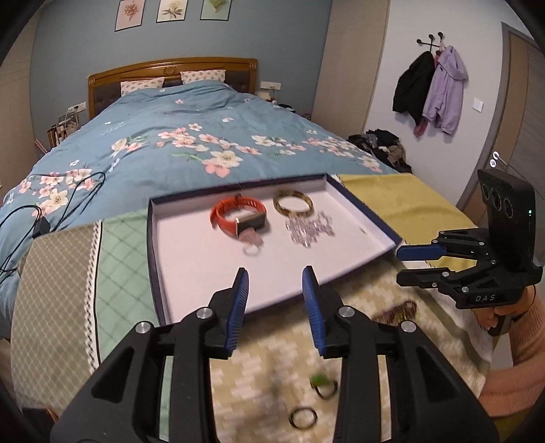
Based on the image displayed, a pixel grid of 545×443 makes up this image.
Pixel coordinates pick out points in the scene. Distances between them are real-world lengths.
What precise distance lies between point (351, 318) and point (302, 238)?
0.663 ft

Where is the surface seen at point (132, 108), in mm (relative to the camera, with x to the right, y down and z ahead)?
(-1067, -832, 1135)

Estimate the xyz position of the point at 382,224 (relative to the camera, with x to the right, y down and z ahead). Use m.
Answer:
(0.159, 0.007, 0.282)

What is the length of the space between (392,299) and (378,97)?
206.6 centimetres

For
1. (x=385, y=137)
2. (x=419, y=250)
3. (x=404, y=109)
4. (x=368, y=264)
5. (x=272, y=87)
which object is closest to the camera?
(x=419, y=250)

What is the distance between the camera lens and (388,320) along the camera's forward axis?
0.187m

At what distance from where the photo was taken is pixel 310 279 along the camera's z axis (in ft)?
0.343

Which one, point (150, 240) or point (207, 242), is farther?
point (207, 242)

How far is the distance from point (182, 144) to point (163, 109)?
0.701 meters

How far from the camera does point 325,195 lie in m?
0.368

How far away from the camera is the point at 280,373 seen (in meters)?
0.140

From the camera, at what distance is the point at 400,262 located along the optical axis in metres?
0.260

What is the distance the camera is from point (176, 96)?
4.492ft

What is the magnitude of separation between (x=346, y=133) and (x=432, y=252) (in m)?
2.259

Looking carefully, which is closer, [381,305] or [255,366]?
[255,366]

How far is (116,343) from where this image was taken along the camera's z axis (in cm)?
12.3

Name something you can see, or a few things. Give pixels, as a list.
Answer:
- clear bead bracelet (310,228)
- amber bangle (293,203)
- dark bead bracelet (399,310)
- orange watch (238,215)
- black cable (41,225)

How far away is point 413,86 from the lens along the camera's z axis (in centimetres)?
111.9
